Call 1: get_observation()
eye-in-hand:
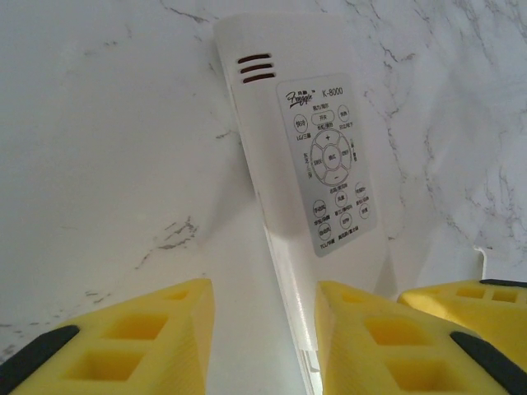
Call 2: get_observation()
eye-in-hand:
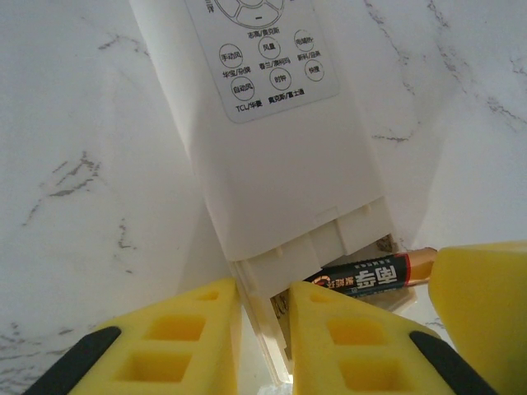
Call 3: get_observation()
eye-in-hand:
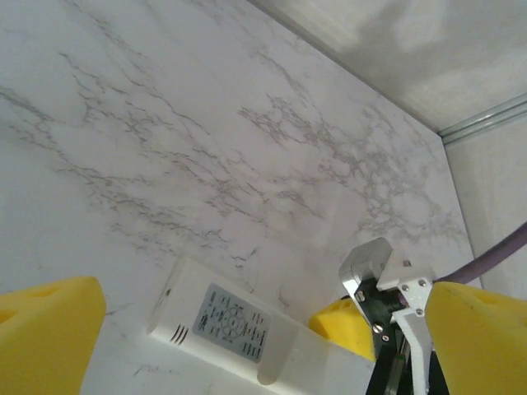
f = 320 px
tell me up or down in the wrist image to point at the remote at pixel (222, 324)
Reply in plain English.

Head down to aim at the remote at pixel (222, 324).

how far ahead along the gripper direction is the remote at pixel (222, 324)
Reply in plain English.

Around 8.0 cm to go.

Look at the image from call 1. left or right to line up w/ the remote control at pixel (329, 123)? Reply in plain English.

For the remote control at pixel (329, 123), it's right.

